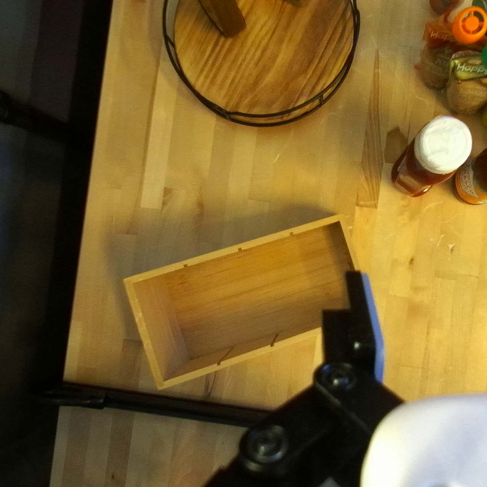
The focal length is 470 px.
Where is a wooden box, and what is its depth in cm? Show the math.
Pixel: (229, 303)
Edge pixels: (140, 334), (355, 268)
Size in pixels = √((355 - 140)² + (334 - 268)²) = 225 px
Actual size ≈ 27.0 cm
Depth = focal length × actual size / size in pixels = 470 × 27.0 / 225 = 56.4 cm
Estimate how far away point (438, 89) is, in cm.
61.4
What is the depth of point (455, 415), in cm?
7.7
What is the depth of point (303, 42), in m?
0.596
